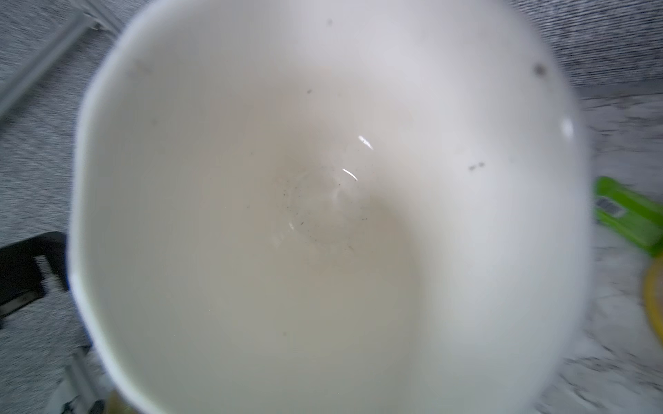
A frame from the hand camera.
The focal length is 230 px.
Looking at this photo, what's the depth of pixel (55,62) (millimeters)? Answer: 562 millimeters.
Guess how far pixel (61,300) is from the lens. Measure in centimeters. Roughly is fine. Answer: 61 centimeters, roughly.
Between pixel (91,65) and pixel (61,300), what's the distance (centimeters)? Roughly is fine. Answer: Looks like 59 centimeters.
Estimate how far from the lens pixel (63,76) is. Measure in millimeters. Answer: Approximately 574 millimeters.
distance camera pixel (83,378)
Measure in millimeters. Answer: 560 millimeters or so.
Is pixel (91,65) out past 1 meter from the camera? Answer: No
